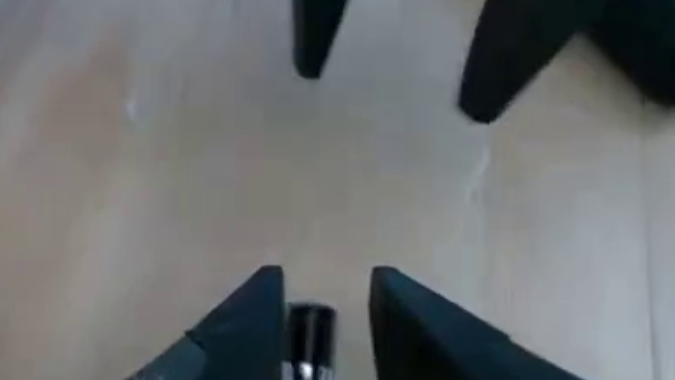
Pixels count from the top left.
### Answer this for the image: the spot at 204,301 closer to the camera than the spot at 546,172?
yes

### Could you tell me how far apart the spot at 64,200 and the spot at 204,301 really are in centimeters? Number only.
3.5

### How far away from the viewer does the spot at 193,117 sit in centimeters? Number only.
12.6

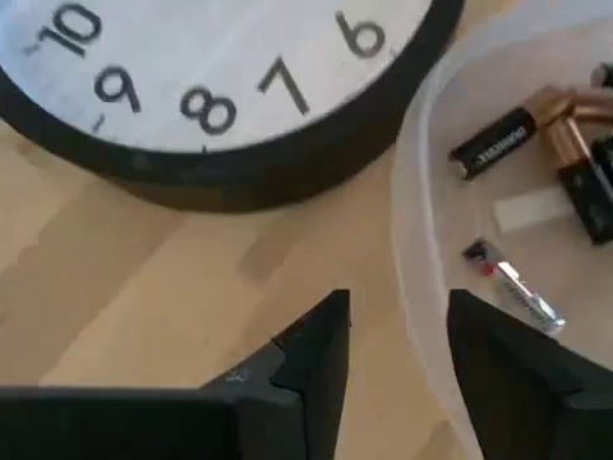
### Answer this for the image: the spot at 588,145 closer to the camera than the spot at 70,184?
yes

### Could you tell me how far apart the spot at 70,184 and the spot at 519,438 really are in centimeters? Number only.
19.0

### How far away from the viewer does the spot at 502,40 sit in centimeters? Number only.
16.2

